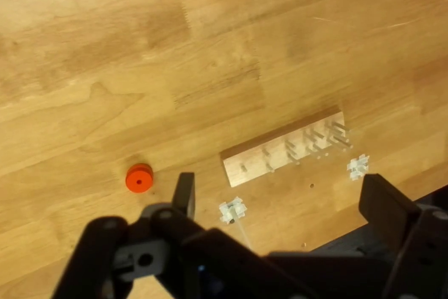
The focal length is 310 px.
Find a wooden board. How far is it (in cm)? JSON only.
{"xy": [254, 158], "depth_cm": 48.8}
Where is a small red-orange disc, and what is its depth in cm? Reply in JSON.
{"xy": [139, 178], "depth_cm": 43.1}
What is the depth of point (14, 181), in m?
0.400
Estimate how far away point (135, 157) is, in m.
0.439
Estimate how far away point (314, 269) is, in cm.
9.0
